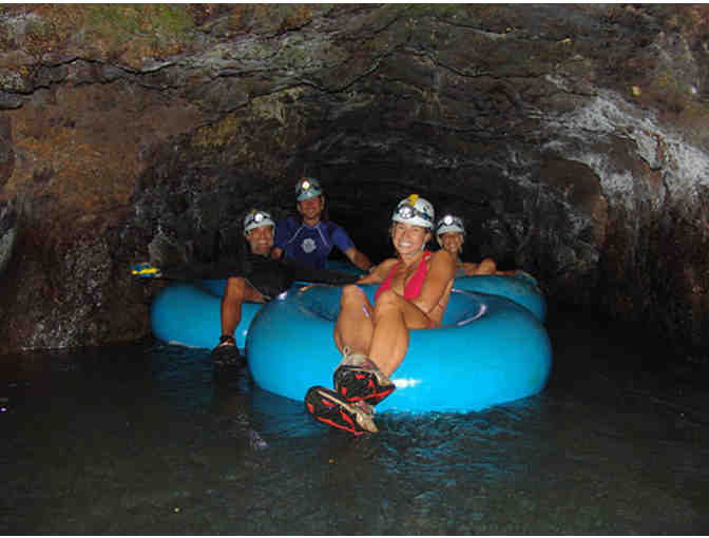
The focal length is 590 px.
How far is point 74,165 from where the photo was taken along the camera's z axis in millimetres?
5211

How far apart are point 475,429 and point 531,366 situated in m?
0.76

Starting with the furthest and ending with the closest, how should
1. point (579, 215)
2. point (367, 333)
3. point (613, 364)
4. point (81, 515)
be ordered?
point (579, 215), point (613, 364), point (367, 333), point (81, 515)

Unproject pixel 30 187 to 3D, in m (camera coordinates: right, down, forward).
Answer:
(-2.73, -0.69, 4.99)

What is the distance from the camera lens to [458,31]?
4656 millimetres

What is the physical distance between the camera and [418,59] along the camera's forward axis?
5398 mm

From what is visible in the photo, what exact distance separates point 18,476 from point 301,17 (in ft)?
10.7

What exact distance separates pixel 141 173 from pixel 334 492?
163 inches

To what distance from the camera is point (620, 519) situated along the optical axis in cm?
247

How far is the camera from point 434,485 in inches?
109

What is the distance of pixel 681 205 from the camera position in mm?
5074

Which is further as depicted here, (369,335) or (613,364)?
(613,364)

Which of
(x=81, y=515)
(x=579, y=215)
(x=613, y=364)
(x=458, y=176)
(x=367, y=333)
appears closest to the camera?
(x=81, y=515)

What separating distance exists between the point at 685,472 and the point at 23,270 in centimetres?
508

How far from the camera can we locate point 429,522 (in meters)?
2.45

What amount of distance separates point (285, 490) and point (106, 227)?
12.7 feet

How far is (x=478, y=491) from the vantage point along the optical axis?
8.91ft

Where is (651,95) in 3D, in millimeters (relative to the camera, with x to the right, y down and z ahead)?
(2197, -1284, 4395)

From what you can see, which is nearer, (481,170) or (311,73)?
(311,73)

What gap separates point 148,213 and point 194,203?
35.7 inches

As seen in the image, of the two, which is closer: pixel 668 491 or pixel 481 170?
pixel 668 491

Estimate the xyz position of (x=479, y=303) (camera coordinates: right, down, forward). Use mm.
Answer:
(967, 265, 4594)

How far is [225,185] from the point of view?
7.29 metres
